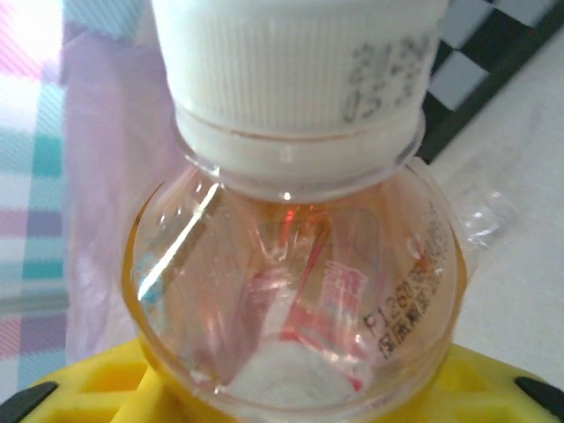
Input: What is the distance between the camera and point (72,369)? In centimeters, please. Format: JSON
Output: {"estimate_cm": 6.7}
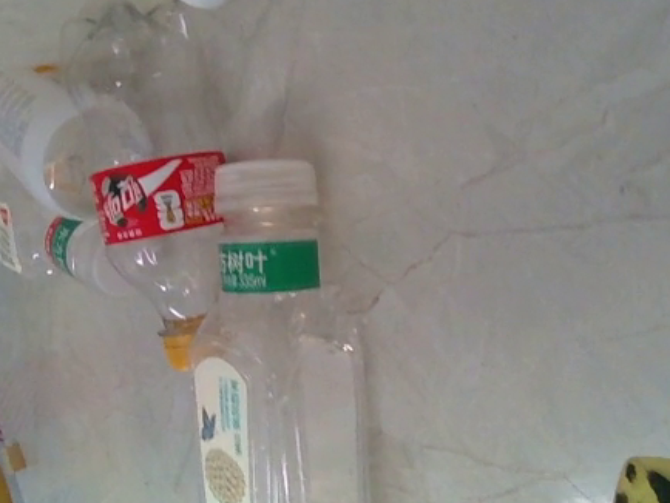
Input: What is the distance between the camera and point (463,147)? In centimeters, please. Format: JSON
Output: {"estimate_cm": 19.8}
